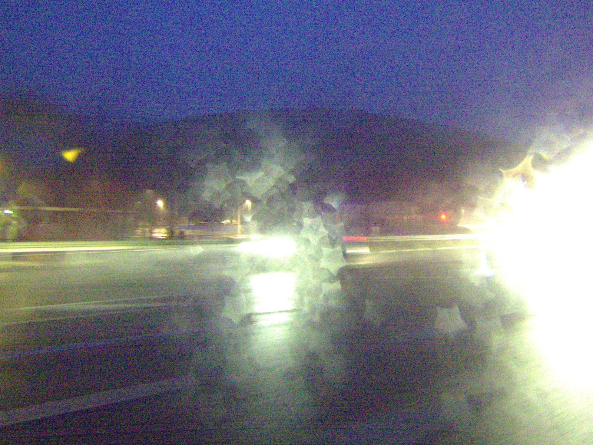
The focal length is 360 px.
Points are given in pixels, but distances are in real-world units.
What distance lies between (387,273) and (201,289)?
536 cm

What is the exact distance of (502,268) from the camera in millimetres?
12058

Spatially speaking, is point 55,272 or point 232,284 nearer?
point 232,284

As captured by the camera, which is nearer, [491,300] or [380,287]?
[491,300]

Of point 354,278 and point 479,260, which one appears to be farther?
point 479,260

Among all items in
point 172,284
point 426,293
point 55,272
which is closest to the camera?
point 426,293

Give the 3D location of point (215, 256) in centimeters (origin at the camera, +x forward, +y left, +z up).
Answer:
(1502, 333, -136)

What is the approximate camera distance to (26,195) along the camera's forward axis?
127 feet

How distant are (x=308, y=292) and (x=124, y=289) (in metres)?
3.99

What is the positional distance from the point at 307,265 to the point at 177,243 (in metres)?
5.39

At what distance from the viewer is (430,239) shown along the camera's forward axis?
23.3 metres

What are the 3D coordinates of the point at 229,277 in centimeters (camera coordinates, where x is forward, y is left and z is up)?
(930, 169, -135)

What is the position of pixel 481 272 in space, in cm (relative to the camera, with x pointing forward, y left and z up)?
(1093, -561, -146)

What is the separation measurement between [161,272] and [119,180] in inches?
1791

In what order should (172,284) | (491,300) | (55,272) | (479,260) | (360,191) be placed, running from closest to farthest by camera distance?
1. (491,300)
2. (172,284)
3. (55,272)
4. (479,260)
5. (360,191)

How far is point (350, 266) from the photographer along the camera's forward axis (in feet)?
39.8

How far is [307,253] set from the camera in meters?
12.4

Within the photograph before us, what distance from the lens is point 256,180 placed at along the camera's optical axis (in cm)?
7565

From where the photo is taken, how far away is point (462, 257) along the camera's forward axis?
15527mm

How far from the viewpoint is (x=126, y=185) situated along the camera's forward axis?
5111 centimetres

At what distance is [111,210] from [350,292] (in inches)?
1891

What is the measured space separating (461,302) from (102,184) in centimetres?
5047

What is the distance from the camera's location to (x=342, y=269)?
37.7ft
